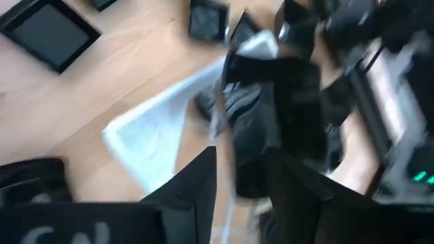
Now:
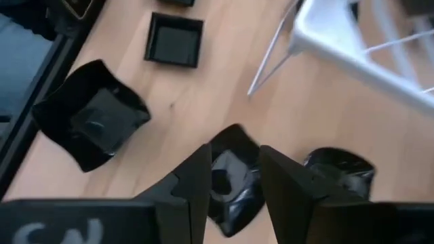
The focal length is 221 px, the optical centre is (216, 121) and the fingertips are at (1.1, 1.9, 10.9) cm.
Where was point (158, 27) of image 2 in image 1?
[43, 4]
